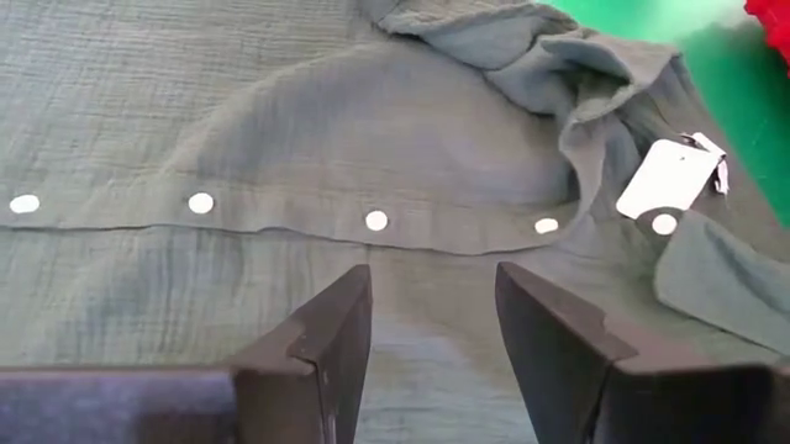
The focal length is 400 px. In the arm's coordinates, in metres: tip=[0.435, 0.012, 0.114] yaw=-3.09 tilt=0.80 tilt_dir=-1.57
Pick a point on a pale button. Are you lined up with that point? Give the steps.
Pale button: pixel (26, 204)
Going straight down, the gripper lands at: (402, 345)
Error right in the image ≈ -0.212 m
Error up in the image ≈ 0.074 m
Image right, in the arm's axes = (cos(yaw), sin(yaw)) = (cos(-3.09), sin(-3.09)) = (-0.999, -0.052)
Image up, in the arm's axes = (-sin(yaw), cos(yaw)) = (0.052, -0.999)
Move = error right · image right + error up · image up = -0.212 · (-0.999, -0.052) + 0.074 · (0.052, -0.999) = (0.216, -0.063) m
Goal = tip + move = (0.435, 0.012) + (0.216, -0.063) = (0.651, -0.051) m
Length of the move = √(0.216² + (-0.063)²) = 0.225 m
Lined up (within 0.02 m)? 0.225 ≥ 0.02, so no
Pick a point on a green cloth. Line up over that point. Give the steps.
Green cloth: pixel (478, 130)
Going straight down, the gripper lands at: (402, 345)
Error right in the image ≈ 0.049 m
Error up in the image ≈ 0.131 m
Image right, in the arm's axes = (cos(yaw), sin(yaw)) = (cos(-3.09), sin(-3.09)) = (-0.999, -0.052)
Image up, in the arm's axes = (-sin(yaw), cos(yaw)) = (0.052, -0.999)
Move = error right · image right + error up · image up = 0.049 · (-0.999, -0.052) + 0.131 · (0.052, -0.999) = (-0.042, -0.133) m
Goal = tip + move = (0.435, 0.012) + (-0.042, -0.133) = (0.393, -0.121) m
Length of the move = √((-0.042)² + (-0.133)²) = 0.139 m
Lined up before moving (within 0.02 m)? 0.139 ≥ 0.02, so no
